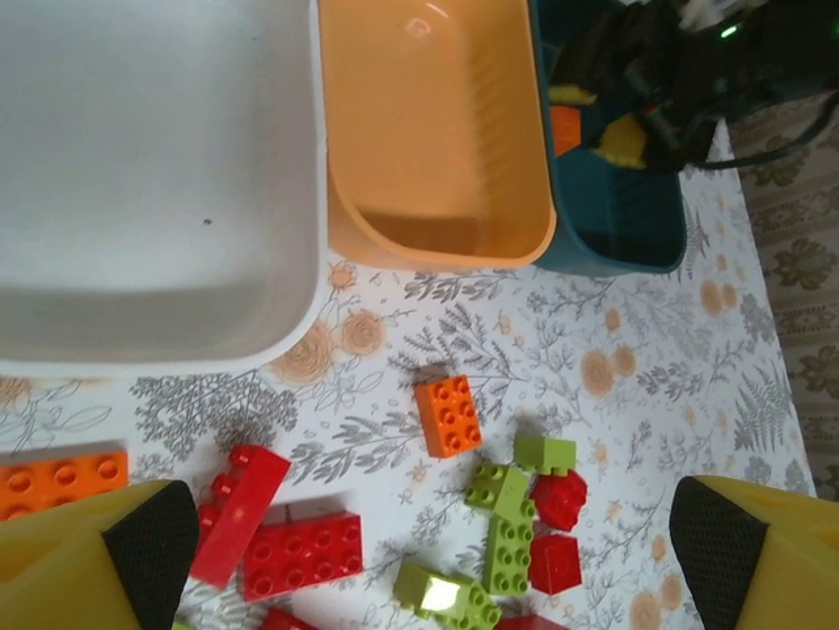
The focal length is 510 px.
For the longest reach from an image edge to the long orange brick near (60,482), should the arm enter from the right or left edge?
right

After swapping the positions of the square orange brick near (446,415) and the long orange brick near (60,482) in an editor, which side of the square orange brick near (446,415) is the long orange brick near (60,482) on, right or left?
right

